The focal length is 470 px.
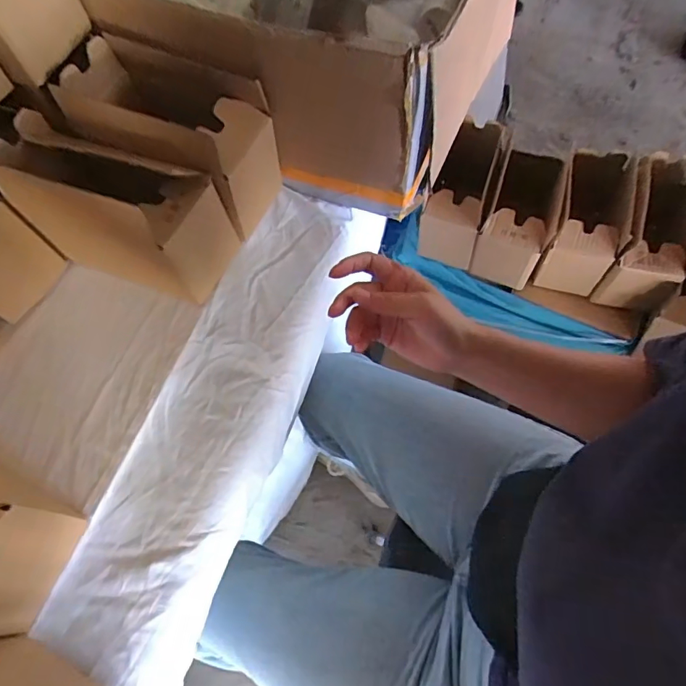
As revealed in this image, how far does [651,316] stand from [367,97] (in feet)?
1.94

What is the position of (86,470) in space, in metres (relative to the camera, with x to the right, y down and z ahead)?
(-0.252, 0.125, 0.464)

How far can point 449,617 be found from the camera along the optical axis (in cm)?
48.3

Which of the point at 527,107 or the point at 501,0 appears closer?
the point at 501,0

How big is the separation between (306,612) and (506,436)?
1.016 ft

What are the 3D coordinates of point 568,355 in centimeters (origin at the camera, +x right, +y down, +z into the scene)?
(20.1, 1.1, 41.8)

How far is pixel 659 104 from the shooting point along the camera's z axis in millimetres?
1592

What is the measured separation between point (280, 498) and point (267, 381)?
20.42 inches

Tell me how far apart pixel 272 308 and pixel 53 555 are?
31.3 cm

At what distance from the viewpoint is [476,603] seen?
0.41m

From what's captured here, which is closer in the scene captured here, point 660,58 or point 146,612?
point 146,612

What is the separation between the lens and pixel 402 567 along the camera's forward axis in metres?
0.59

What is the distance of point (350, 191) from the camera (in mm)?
581

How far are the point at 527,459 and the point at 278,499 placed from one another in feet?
1.85

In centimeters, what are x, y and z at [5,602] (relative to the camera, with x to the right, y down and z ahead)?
(-26.2, 20.2, 36.5)

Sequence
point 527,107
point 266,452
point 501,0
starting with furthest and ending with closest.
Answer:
1. point 527,107
2. point 501,0
3. point 266,452

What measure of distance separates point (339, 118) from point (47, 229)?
33.1 centimetres

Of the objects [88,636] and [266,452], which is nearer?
[88,636]

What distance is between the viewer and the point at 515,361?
0.41m

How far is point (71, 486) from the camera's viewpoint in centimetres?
45.8

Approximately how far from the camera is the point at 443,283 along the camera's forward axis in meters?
0.86

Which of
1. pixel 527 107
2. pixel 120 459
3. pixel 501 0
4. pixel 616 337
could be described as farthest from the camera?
pixel 527 107

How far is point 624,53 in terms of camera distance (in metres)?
1.72
